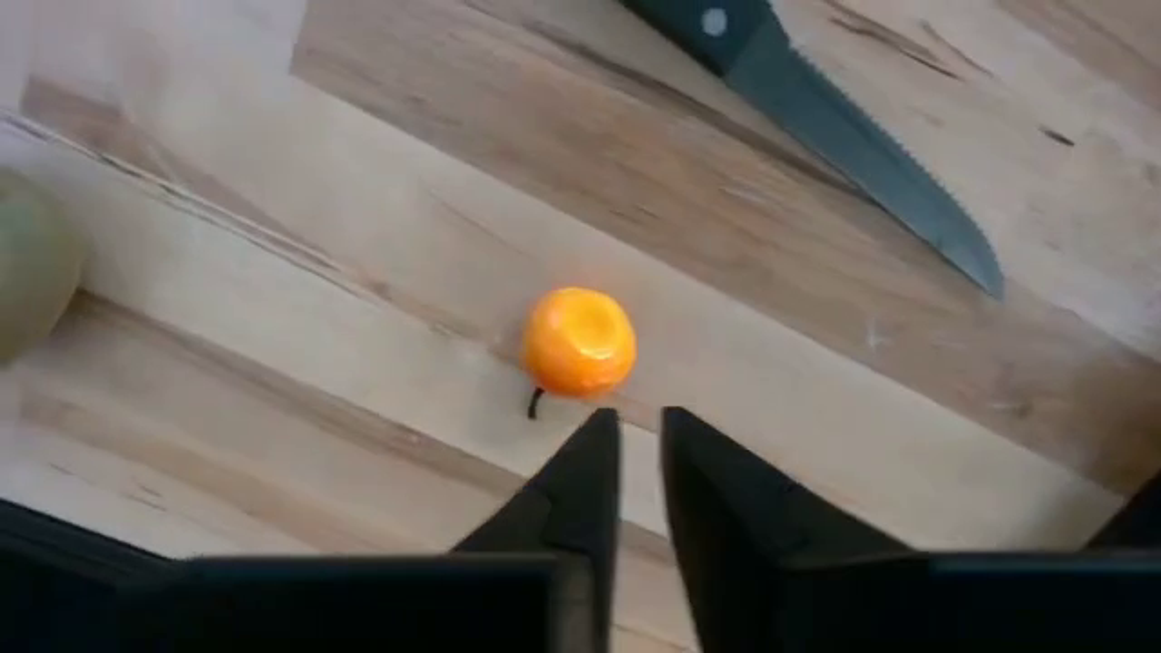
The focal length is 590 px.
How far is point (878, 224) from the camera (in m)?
0.170
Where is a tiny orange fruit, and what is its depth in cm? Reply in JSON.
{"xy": [581, 341], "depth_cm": 15.7}
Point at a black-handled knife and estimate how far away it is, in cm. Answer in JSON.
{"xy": [819, 109], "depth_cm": 15.2}
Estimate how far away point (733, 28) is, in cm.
14.4
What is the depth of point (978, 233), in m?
0.166
